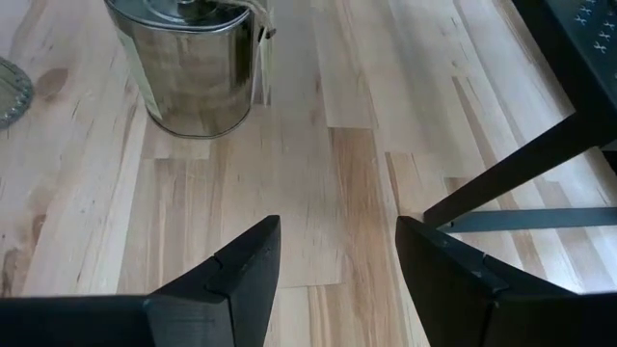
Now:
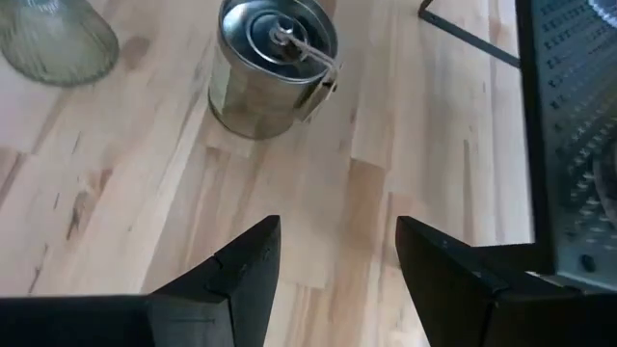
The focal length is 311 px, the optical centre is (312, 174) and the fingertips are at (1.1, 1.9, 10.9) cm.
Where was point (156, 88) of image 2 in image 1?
[84, 114]
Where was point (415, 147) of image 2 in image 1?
[398, 98]
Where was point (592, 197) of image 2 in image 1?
out of view
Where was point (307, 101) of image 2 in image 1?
[249, 68]
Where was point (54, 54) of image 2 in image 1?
out of view
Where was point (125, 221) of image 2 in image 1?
[72, 268]
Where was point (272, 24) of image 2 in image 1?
out of view
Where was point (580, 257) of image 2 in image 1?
out of view
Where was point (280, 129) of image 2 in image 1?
[235, 117]
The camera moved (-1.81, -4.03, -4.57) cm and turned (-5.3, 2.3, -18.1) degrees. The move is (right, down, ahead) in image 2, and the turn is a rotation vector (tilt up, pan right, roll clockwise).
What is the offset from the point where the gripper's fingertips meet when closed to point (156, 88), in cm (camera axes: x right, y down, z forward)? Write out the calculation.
In image 1: (84, 114)
Lens distortion: small
Without the rotation = (84, 114) rotated by (5.3, -2.3, 18.1) degrees = (93, 7)
Parallax in y = 7 - 88 = -81 px
Pixels from centre = 7 - 174 = -167 px
Depth = (focal length * move down - pixels from centre * move ahead) / parallax = (311 * (-4.03) - (-167) * (-4.57)) / (-81) = (-1253.33 - 763.19) / (-81) = -2016.52 / (-81) = 24.9 cm
Right of the camera: about -12.7 cm
Down from the camera: about -7.0 cm
Offset = (right, down, depth) - fingertips = (-12.7, -7.0, 24.9) - (1.1, 1.9, 10.9) = (-13.8, -8.9, 14.0) cm
Between the fingers? no
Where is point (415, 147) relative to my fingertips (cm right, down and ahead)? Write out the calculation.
In image 1: (398, 98)
Lens distortion: small
Without the rotation = (398, 98) rotated by (5.3, -2.3, 18.1) degrees = (411, 98)
Parallax in y = 98 - 147 = -49 px
Pixels from centre = 98 - 174 = -76 px
Depth = (focal length * move down - pixels from centre * move ahead) / parallax = (311 * (-4.03) - (-76) * (-4.57)) / (-49) = (-1253.33 - 347.32) / (-49) = -1600.65 / (-49) = 32.7 cm
Right of the camera = (x - centre x) * depth / focal length = (415 - 312) * 32.7 / 311 = 10.8 cm
Down from the camera = (y - centre y) * depth / focal length = (147 - 174) * 32.7 / 311 = -2.8 cm
Offset = (right, down, depth) - fingertips = (10.8, -2.8, 32.7) - (1.1, 1.9, 10.9) = (9.7, -4.7, 21.8) cm
Between the fingers? no
